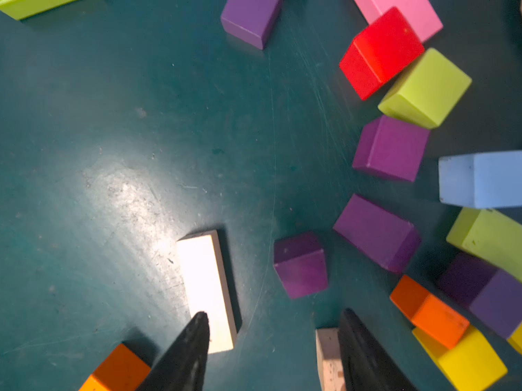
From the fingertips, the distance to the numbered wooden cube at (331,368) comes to 7.6 cm.
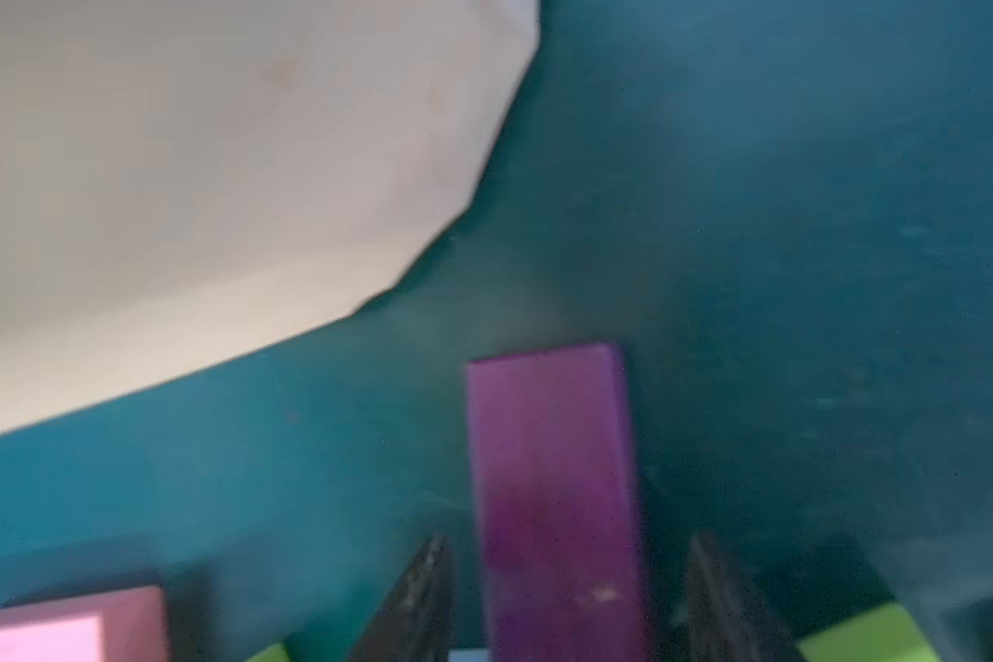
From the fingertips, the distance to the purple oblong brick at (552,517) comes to 0.9 cm.
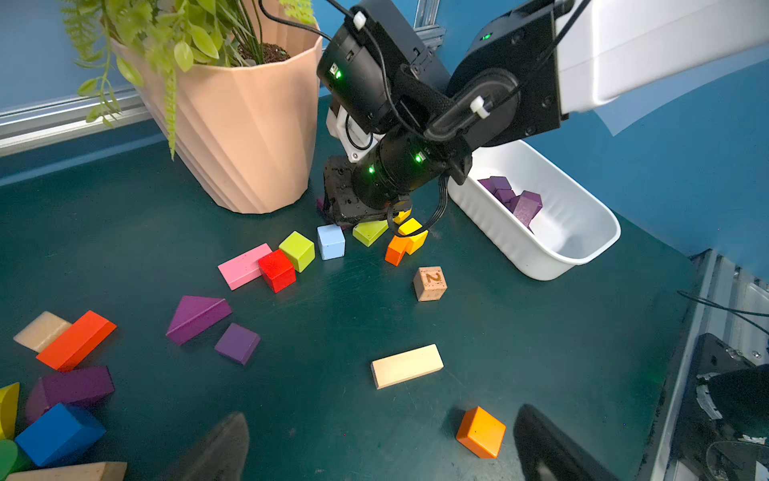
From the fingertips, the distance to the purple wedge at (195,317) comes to 24.5 cm.
